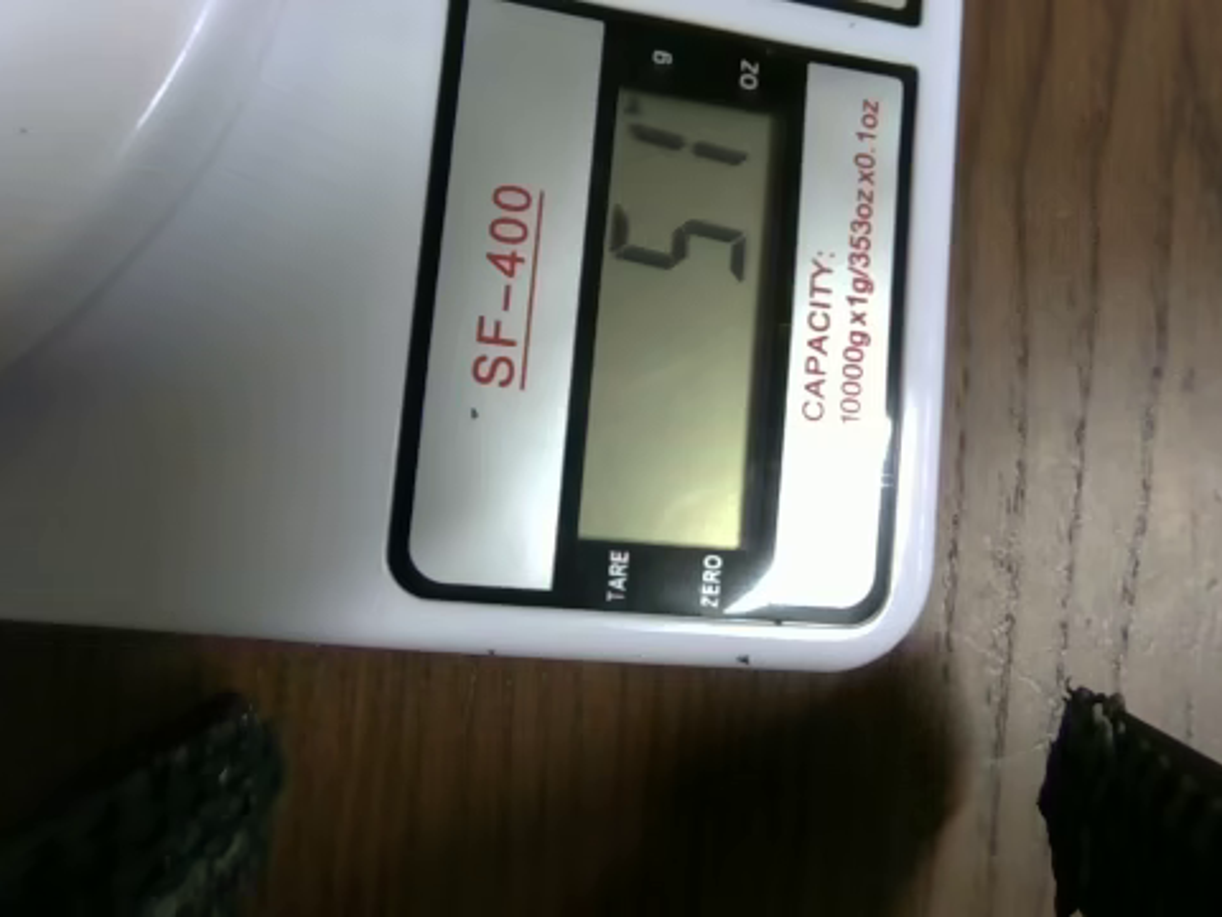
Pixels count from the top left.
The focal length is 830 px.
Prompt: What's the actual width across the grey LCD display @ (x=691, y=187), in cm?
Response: 1.8 centimetres

